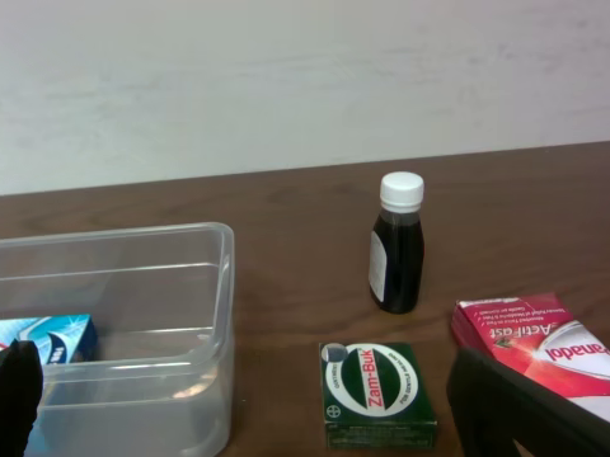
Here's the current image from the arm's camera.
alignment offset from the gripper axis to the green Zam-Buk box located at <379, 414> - Right by 3.1 in and down by 5.0 in.
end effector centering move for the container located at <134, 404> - Left by 2.2 in and down by 3.7 in.
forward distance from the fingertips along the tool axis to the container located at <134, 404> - 3.0 in.
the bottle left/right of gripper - Right.
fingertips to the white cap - 9.2 in.
